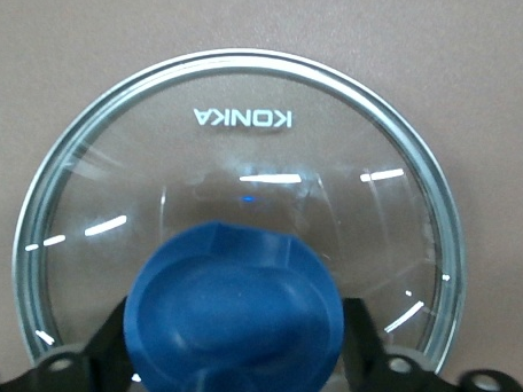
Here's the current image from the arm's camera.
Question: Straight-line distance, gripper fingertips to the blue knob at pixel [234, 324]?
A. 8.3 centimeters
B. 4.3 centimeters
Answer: B.

